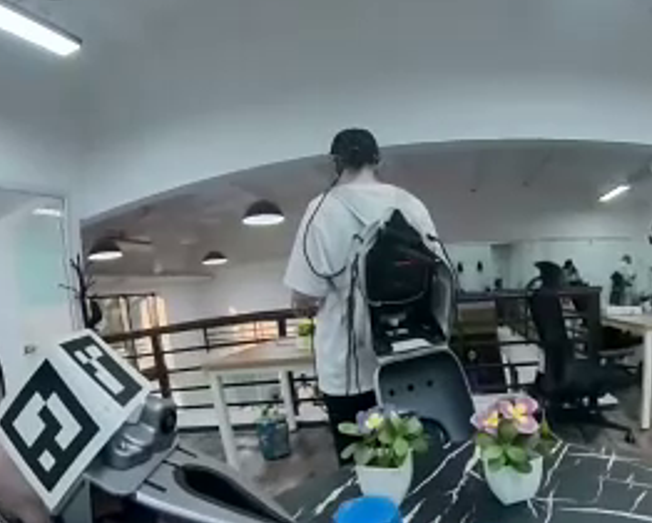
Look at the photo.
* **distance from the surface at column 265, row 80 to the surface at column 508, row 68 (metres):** 1.8
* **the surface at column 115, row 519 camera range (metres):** 0.2
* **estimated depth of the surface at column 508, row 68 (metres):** 2.5
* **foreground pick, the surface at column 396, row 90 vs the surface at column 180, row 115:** surface at column 396, row 90
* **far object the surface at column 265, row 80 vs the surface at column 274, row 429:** surface at column 265, row 80
